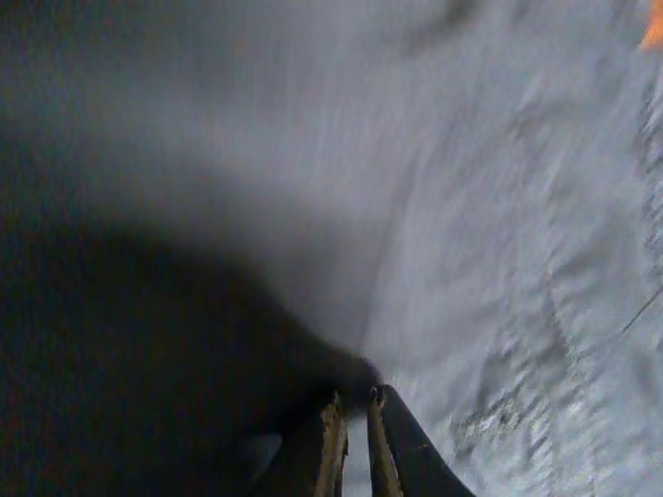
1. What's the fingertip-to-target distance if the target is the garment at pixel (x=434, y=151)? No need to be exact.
The gap between the jaw tips and the garment at pixel (x=434, y=151) is about 7 cm.
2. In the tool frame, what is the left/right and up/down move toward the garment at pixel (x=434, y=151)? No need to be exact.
To center the garment at pixel (x=434, y=151) on the tool axis, the gripper moves 2 cm right and 4 cm up.
